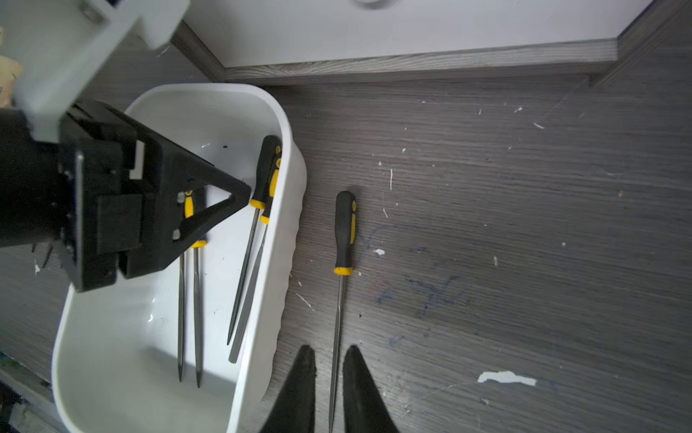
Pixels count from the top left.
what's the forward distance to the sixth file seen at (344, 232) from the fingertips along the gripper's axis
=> 3.8 in from the fingertips.
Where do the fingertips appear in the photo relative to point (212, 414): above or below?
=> The fingertips appear above point (212, 414) in the photo.
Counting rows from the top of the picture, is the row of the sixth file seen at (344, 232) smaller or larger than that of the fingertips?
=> The row number is smaller for the sixth file seen at (344, 232).
